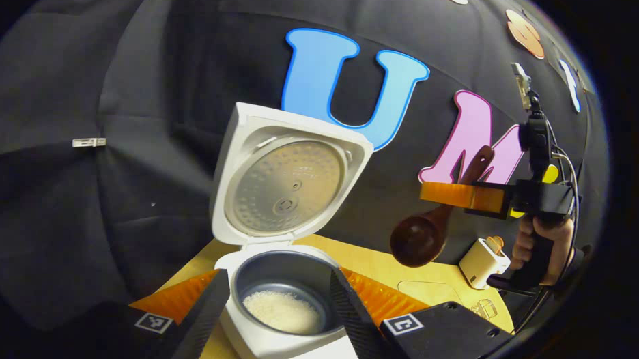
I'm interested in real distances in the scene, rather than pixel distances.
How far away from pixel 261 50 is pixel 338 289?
0.534 meters

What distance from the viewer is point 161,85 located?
43.6cm

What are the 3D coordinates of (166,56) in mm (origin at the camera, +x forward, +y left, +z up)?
(403, 405, 394)

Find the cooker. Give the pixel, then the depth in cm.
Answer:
(282, 306), 35.1 cm

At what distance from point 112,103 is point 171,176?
325 mm

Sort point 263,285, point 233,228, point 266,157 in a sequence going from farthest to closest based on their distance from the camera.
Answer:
point 263,285
point 233,228
point 266,157

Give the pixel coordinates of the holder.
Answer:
[483, 260]

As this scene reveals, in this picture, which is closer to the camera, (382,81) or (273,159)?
(273,159)

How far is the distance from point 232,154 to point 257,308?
319 millimetres

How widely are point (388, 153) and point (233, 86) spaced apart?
17.10 inches

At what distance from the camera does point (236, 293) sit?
244 millimetres

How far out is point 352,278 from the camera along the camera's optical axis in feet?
0.426

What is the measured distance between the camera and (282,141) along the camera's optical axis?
0.837 ft

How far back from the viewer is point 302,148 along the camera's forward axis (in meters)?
0.285

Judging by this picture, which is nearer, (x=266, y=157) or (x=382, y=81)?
(x=266, y=157)

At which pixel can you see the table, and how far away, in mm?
(377, 261), 698 mm

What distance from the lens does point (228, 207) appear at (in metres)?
0.271

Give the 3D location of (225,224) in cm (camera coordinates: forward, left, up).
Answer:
(28.5, 13.2, -7.5)

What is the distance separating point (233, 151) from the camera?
0.218 meters

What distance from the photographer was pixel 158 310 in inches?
2.54
